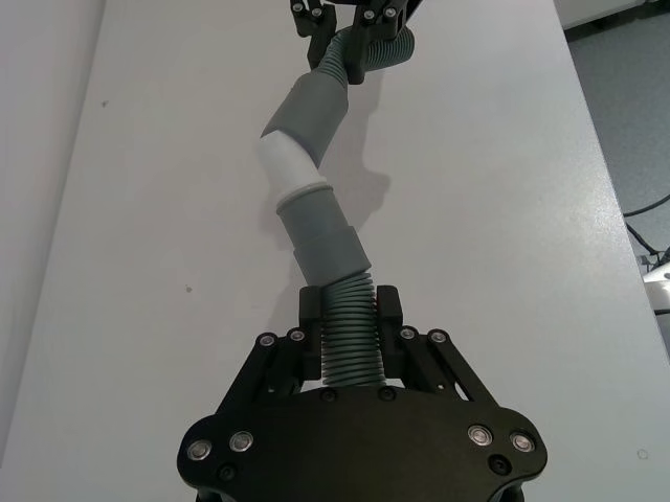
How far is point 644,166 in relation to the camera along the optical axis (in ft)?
3.796

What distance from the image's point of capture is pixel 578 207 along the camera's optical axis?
0.947 ft

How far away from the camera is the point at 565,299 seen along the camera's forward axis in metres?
0.269

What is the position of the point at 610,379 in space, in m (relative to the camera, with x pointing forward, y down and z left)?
(0.245, 0.076, -0.166)

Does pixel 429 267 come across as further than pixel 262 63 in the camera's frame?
No

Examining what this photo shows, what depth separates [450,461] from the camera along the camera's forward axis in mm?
94

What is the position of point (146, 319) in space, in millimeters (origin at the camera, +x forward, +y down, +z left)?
(341, 56, 156)

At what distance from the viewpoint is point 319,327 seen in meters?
0.156

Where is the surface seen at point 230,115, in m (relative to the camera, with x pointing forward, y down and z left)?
(0.409, -0.137, 0.103)

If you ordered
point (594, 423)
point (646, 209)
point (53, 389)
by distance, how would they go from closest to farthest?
point (594, 423)
point (53, 389)
point (646, 209)

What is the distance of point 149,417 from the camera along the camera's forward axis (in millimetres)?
304

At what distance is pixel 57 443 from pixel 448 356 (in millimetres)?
328

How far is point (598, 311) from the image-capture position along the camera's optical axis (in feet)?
0.859

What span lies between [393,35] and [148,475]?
0.325 metres

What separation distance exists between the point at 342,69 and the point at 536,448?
6.80 inches

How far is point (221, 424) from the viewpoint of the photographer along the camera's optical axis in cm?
10.4

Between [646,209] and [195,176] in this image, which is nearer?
[195,176]

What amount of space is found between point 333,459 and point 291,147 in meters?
0.123

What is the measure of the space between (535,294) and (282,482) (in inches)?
9.35

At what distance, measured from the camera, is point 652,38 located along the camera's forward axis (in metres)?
1.301

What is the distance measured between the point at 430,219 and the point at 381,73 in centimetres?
15.4

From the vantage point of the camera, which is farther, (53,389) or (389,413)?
(53,389)

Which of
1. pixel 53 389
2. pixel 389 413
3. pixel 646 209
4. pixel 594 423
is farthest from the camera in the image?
pixel 646 209
